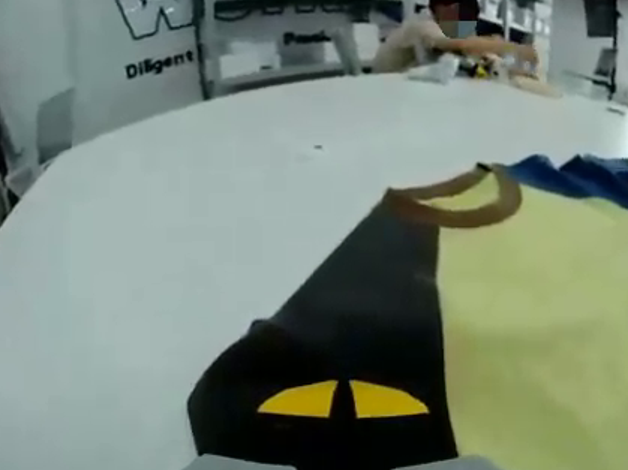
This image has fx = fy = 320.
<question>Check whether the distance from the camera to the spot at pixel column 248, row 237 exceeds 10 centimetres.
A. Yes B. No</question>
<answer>A</answer>
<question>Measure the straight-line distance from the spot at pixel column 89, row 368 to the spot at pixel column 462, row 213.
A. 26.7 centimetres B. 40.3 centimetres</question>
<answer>A</answer>
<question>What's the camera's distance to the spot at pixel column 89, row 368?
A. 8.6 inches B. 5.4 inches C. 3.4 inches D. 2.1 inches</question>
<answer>B</answer>
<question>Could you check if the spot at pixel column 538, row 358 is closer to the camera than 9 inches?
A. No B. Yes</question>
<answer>B</answer>
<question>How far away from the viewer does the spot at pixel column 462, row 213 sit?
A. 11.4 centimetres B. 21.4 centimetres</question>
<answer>B</answer>
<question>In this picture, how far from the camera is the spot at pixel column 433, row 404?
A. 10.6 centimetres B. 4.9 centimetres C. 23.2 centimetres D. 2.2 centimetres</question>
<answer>A</answer>
